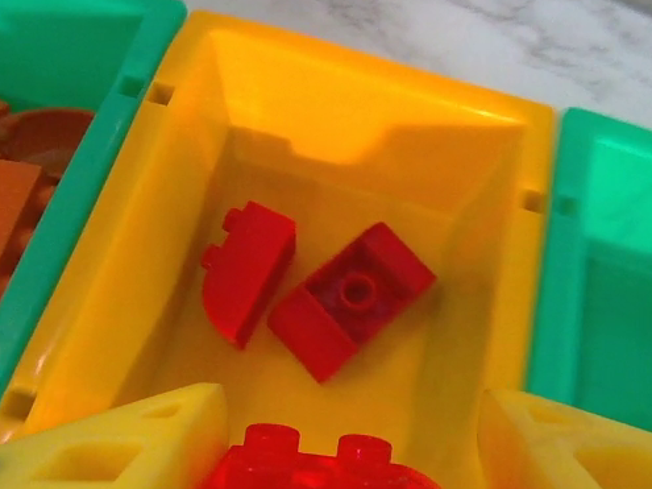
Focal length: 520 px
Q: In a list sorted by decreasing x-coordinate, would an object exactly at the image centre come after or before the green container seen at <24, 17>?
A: before
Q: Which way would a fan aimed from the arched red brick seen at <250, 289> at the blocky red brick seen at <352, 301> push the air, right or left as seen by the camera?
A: right
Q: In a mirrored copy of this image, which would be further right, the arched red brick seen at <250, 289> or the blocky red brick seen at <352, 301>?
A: the arched red brick
